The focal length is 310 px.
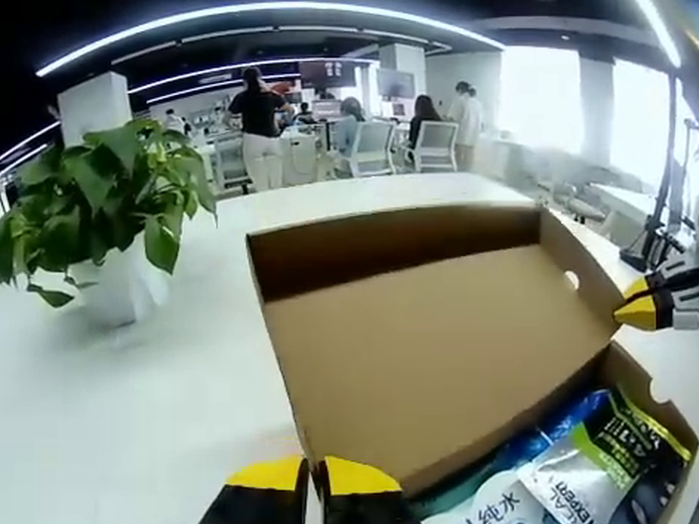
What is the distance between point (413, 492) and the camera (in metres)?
0.154

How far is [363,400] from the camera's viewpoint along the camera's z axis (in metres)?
0.166

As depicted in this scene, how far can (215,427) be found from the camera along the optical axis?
245mm

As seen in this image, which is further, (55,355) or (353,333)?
(55,355)

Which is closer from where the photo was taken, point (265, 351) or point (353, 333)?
point (353, 333)

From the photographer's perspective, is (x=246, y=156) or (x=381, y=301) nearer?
(x=381, y=301)

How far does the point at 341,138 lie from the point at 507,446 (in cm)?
276.7

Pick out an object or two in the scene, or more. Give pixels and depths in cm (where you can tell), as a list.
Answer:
- shoe box (449, 357): 19.1 cm
- potted plant (102, 209)
- white table (49, 431)

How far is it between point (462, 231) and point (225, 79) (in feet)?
21.115

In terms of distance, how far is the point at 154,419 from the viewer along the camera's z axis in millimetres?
244

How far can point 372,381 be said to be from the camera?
175 millimetres

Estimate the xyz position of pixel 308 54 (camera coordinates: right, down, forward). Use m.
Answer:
(-0.650, -4.171, 5.152)

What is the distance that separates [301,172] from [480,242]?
9.353ft

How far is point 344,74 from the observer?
2.860 meters

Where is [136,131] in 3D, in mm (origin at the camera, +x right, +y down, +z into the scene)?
(-247, -174, 292)

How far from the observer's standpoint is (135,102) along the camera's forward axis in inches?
175.57

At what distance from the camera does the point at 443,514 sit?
150 millimetres

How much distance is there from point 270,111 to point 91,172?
8.180 ft
